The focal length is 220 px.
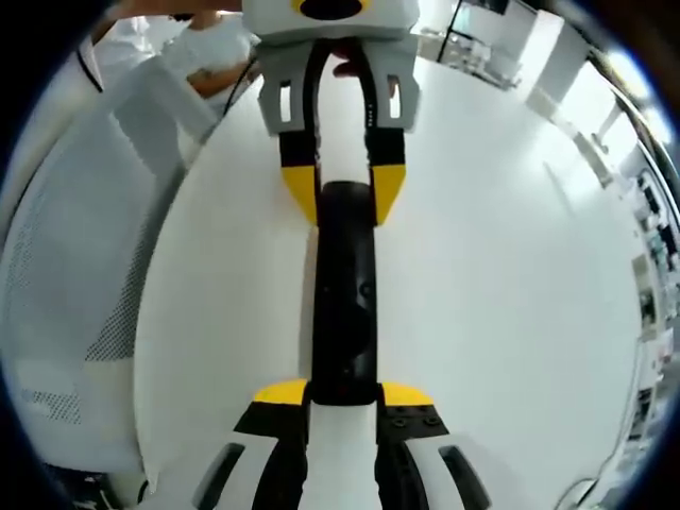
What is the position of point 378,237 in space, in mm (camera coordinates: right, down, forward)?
(29, -26, 173)

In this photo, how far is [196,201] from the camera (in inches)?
6.88

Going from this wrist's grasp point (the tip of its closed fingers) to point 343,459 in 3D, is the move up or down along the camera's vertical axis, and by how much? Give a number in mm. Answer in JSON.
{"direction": "down", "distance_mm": 75}

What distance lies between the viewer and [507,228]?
0.191m

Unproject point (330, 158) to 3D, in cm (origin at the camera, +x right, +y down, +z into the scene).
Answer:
(-1.1, -10.9, 20.1)

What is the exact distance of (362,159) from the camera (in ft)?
0.667

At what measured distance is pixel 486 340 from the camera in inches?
5.90

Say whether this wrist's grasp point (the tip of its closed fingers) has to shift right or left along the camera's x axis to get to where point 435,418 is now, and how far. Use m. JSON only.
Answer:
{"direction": "right", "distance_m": 0.023}

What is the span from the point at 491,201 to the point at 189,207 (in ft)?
1.024

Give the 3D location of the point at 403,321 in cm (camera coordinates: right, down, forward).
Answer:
(4.3, 3.6, 15.2)

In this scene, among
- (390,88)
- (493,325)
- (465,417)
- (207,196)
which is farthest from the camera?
(207,196)

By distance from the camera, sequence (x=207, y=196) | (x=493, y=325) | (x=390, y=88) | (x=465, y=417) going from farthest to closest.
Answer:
(x=207, y=196) > (x=493, y=325) > (x=465, y=417) > (x=390, y=88)

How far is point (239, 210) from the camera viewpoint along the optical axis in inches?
6.85

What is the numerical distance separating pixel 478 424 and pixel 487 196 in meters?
0.229

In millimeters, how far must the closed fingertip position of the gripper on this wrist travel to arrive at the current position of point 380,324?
33

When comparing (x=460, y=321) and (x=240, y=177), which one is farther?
(x=240, y=177)

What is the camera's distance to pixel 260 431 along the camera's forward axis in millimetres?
57

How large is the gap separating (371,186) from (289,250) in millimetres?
75

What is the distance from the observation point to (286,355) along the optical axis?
0.455 ft

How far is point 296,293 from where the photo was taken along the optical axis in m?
0.154

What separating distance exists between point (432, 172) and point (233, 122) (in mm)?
254

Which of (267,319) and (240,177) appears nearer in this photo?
(267,319)

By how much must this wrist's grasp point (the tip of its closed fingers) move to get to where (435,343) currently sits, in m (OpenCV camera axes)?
(0.056, -0.002, 0.020)

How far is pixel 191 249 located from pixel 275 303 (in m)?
0.090

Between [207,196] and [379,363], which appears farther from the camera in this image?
[207,196]

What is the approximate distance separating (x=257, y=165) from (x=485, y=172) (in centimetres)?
26.2

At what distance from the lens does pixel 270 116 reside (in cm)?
10.3
